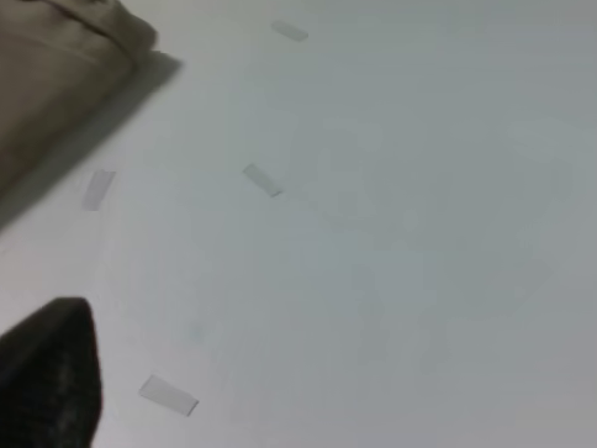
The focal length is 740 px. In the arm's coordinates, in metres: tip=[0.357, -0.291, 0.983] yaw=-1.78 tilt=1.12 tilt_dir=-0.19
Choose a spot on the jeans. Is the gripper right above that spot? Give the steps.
Jeans: pixel (31, 59)
Where the gripper would land: below the image
Gap right in the image ≈ -0.203 m
Gap up in the image ≈ 0.287 m
Image right, in the arm's axes = (cos(yaw), sin(yaw)) = (cos(-1.78), sin(-1.78)) = (-0.208, -0.978)
Image up, in the arm's axes = (-sin(yaw), cos(yaw)) = (0.978, -0.208)
Move = gap right × image right + gap up × image up = -0.203 × (-0.208, -0.978) + 0.287 × (0.978, -0.208) = (0.323, 0.139) m
Goal = tip + move = (0.357, -0.291) + (0.323, 0.139) = (0.680, -0.152) m
Length of the move = √(0.323² + 0.139²) = 0.352 m
Lined up (within 0.02 m)? 0.352 ≥ 0.02, so no
